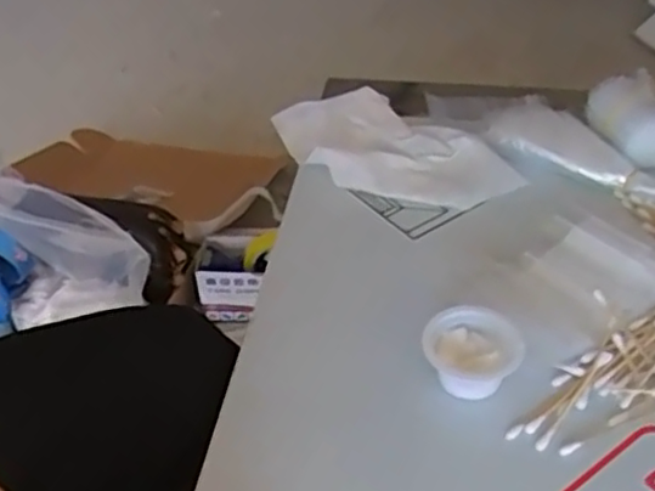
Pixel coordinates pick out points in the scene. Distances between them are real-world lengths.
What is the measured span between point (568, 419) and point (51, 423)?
292 millimetres

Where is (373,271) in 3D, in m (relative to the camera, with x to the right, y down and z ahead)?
(0.032, 0.018, 0.524)

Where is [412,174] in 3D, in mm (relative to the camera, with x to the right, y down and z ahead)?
(64, -54, 567)

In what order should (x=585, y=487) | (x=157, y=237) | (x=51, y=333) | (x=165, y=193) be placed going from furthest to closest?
(x=165, y=193), (x=157, y=237), (x=51, y=333), (x=585, y=487)

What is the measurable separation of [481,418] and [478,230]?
147 millimetres

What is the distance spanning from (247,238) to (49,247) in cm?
28.5

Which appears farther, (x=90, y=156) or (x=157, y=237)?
(x=90, y=156)

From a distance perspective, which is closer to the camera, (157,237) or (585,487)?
(585,487)

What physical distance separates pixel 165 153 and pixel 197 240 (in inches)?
14.90

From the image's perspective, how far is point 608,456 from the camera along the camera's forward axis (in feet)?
1.271

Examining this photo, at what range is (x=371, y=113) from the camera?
607 mm

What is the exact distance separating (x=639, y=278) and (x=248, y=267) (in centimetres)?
64.6

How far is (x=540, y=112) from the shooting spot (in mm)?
590

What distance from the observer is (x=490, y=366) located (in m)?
0.404

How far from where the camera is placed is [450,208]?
1.784ft

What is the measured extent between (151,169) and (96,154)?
9.8cm

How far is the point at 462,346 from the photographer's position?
0.423 meters

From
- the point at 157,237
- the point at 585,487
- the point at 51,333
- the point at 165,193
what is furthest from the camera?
the point at 165,193

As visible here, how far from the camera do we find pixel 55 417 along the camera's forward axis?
446 millimetres

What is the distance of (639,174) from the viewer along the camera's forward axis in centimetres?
53.7

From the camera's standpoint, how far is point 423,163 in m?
0.574

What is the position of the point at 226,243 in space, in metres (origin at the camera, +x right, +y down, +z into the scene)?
(-0.143, -0.003, 1.078)
